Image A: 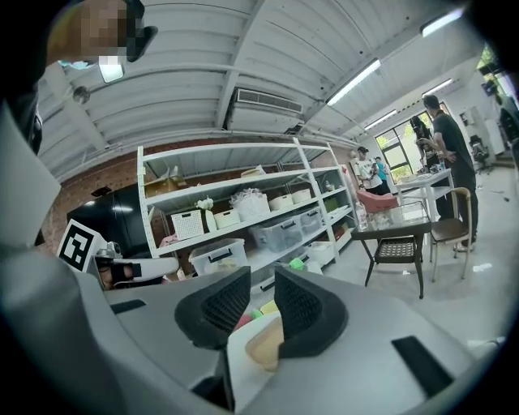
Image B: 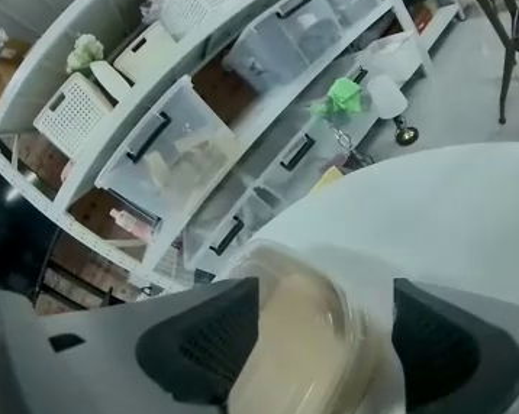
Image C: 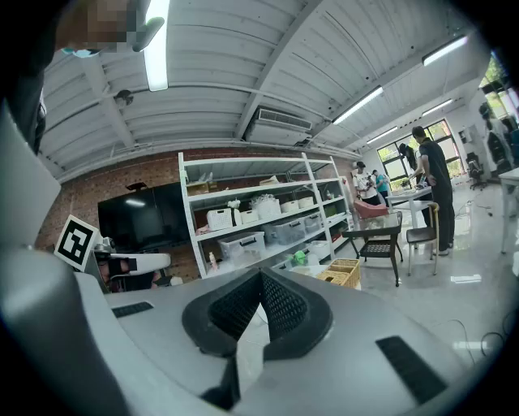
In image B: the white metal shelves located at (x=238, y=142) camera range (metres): 0.75
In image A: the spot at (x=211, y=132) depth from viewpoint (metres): 1.72
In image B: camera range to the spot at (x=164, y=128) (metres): 0.61
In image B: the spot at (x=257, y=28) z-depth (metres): 0.67
